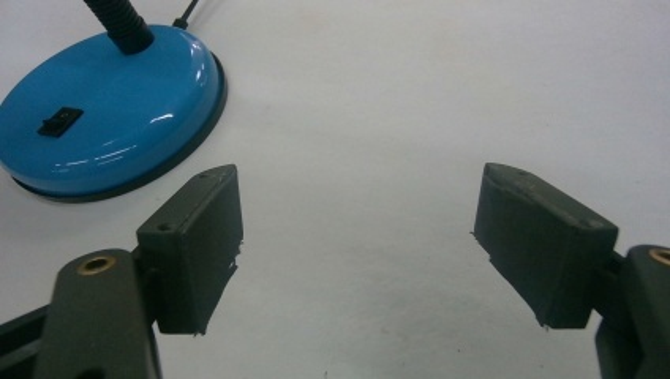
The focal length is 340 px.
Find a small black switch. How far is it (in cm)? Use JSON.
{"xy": [57, 125], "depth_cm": 18.9}
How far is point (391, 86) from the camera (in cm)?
21.4
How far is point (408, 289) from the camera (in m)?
0.143
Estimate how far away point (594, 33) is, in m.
0.221
